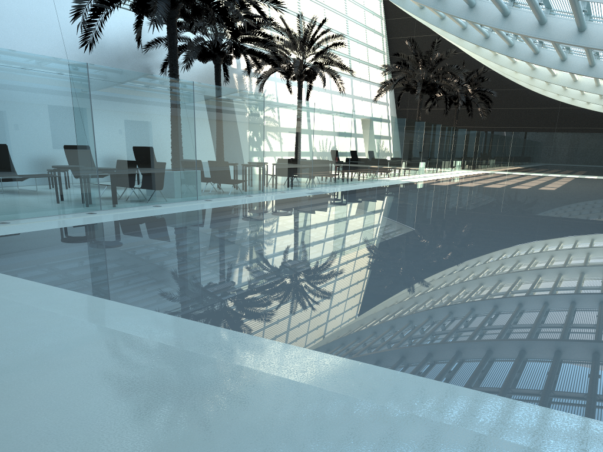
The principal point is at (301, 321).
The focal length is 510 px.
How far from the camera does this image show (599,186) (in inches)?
942

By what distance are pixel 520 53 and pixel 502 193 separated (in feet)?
17.8

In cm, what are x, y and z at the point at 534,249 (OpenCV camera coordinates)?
(355, -110, 780)

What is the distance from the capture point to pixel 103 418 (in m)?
2.61

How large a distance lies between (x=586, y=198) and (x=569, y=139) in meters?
19.6

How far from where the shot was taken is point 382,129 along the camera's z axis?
21.3 meters

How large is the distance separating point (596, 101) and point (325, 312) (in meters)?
30.5

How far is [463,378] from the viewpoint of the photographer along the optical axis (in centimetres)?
330

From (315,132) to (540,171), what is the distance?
2426 cm

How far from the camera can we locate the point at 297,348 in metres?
3.70

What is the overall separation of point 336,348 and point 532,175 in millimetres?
34817

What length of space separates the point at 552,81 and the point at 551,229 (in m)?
17.8

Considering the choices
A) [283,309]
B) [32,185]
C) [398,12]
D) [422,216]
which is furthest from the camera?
[398,12]

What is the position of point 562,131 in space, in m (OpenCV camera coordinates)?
(17.55, -12.80, 34.59)

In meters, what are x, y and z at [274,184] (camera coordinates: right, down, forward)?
(-0.81, -4.06, 15.21)

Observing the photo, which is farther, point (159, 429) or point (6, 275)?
point (6, 275)

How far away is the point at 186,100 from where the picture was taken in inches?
456

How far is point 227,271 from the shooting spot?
5860 mm

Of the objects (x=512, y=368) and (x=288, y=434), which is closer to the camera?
(x=288, y=434)

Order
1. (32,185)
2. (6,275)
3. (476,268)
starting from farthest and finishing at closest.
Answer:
(32,185) → (476,268) → (6,275)

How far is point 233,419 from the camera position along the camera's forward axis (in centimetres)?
264

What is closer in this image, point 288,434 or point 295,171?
point 288,434

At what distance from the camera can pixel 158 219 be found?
9629 millimetres
